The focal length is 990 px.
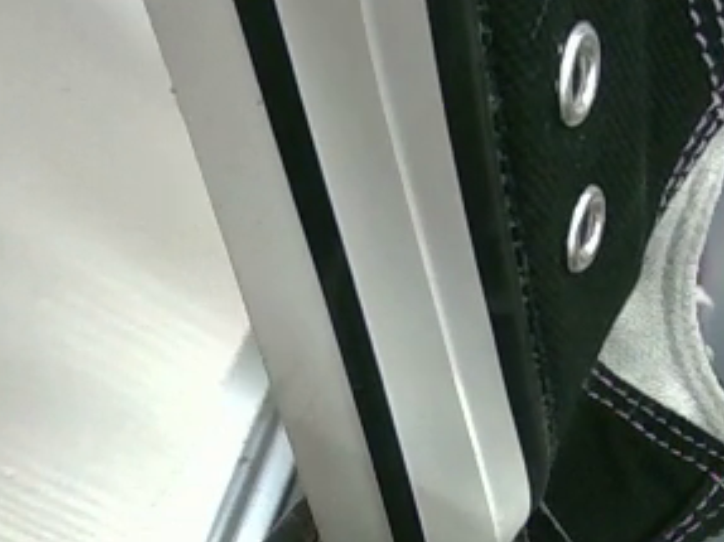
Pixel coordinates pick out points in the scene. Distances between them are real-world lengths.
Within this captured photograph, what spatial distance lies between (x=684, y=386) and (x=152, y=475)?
6.73 inches

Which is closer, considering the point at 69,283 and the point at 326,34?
the point at 326,34

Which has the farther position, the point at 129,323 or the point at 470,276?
the point at 129,323

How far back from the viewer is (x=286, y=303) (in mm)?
94

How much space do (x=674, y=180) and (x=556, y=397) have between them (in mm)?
32

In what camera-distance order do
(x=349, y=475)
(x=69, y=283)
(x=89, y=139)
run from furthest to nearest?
(x=89, y=139) > (x=69, y=283) > (x=349, y=475)

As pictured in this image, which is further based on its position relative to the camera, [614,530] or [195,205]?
[195,205]

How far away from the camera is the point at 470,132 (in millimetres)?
91

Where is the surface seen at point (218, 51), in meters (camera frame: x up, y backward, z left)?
(0.018, -0.083, 0.012)

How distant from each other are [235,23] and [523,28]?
1.05 inches

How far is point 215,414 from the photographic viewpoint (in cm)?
29.4

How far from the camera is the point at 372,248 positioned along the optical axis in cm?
9.1

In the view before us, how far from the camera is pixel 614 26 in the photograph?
0.338ft

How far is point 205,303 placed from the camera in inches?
12.20

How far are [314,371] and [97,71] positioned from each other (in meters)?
0.25

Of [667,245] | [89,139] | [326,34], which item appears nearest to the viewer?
[326,34]

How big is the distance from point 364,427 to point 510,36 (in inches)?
1.59

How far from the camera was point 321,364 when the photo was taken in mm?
97

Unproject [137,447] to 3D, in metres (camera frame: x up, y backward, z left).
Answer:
(-0.050, -0.275, 0.063)

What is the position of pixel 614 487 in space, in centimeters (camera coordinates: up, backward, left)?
(-3.5, -15.3, -4.0)

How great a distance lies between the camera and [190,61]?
8.4 cm

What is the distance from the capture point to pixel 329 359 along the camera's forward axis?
96mm

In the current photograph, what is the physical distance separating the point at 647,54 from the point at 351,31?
0.04m
